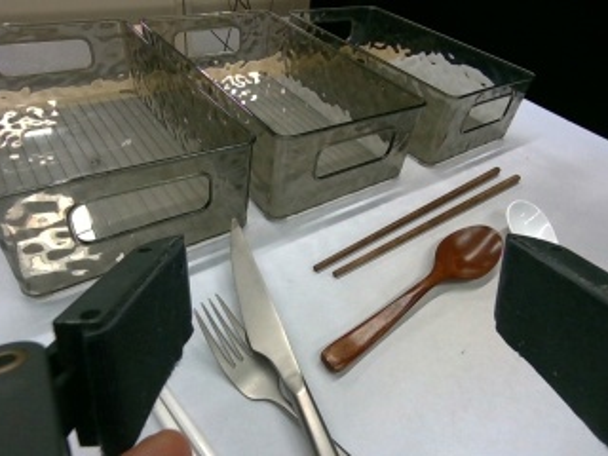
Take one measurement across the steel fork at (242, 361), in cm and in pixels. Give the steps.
Physical size ≈ 6.7 cm
Edge pixels: (202, 307), (275, 406)
Size in pixels = √((275 − 202)² + (406 − 307)²) = 123 px
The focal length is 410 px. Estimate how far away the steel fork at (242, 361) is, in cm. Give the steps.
Distance from the camera = focal length × physical size ÷ size in pixels = 410 × 6.7 ÷ 123 = 22.3 cm
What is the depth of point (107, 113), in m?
0.408
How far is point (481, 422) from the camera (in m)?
0.228
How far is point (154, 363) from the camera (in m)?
0.078
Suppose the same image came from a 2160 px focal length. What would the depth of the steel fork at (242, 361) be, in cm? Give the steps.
Distance from the camera = focal length × physical size ÷ size in pixels = 2160 × 6.7 ÷ 123 = 117.7 cm
